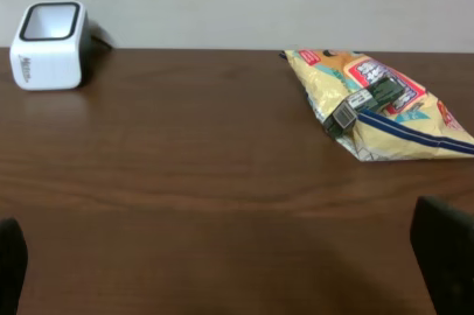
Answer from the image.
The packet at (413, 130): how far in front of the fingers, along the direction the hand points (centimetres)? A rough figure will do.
23 centimetres more.
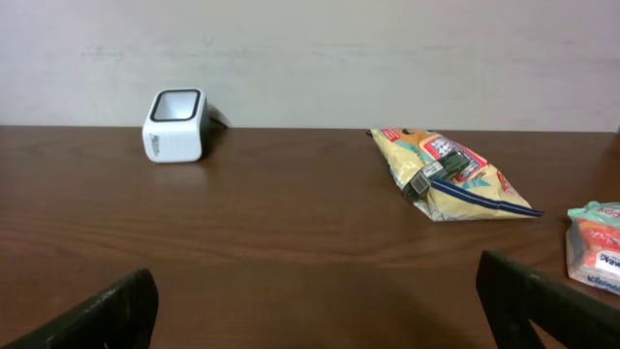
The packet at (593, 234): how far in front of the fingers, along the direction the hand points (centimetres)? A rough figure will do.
18 centimetres more.
